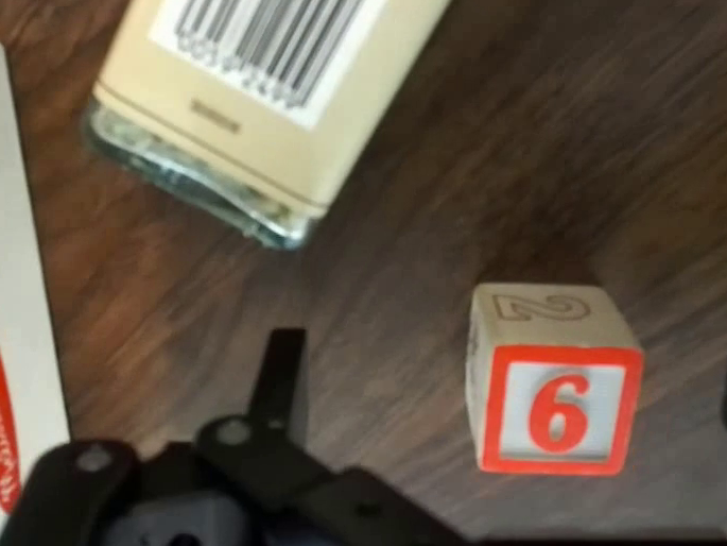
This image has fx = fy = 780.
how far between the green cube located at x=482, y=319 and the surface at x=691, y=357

Not visible.

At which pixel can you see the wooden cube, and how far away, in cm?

x=560, y=410, 15.5cm

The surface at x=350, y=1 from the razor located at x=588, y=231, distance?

Razor not visible.

